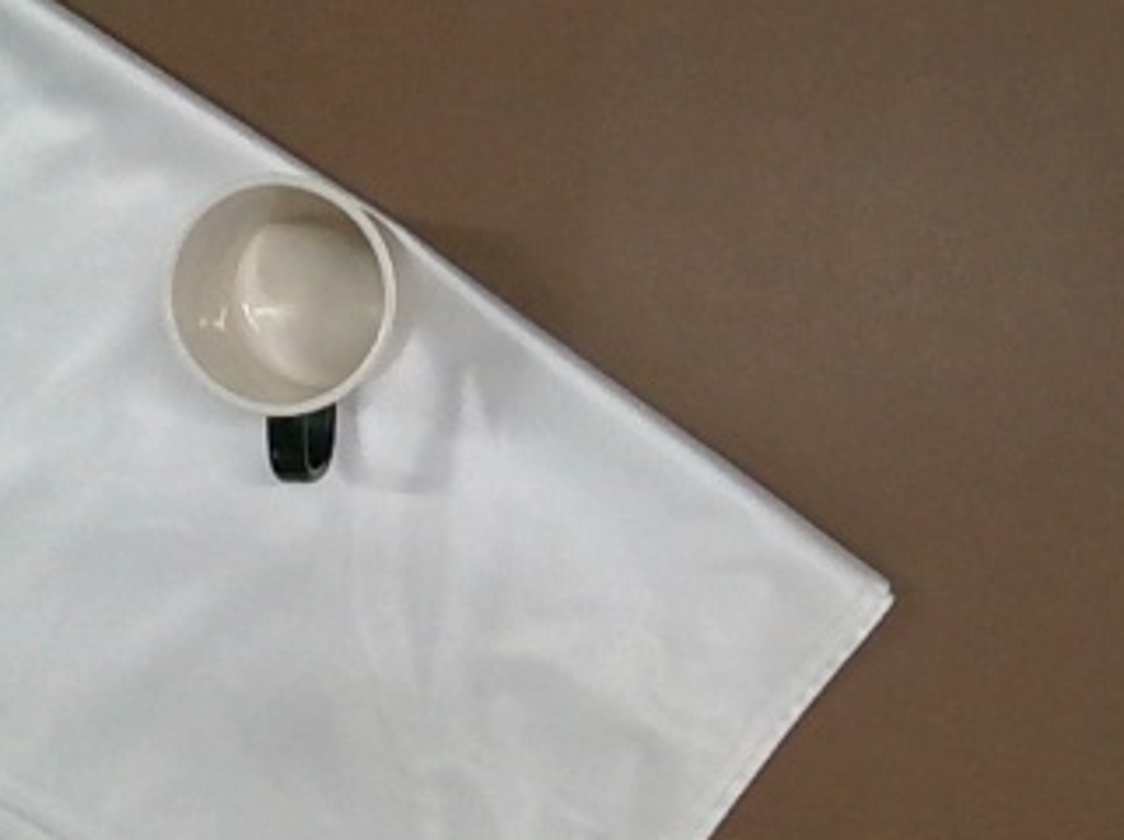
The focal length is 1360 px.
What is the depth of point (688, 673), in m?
0.631
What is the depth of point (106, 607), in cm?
62.9
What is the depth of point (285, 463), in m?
0.594
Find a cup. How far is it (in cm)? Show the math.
Location: (278, 292)
Edge pixels: (229, 402), (334, 192)
Span in pixels = sqrt((334 - 229)**2 + (402 - 192)**2) = 235 px
True span ~ 10.5 cm
Distance from the camera = focal length * true span / span in pixels = 1360 * 10.5 / 235 = 60.8 cm
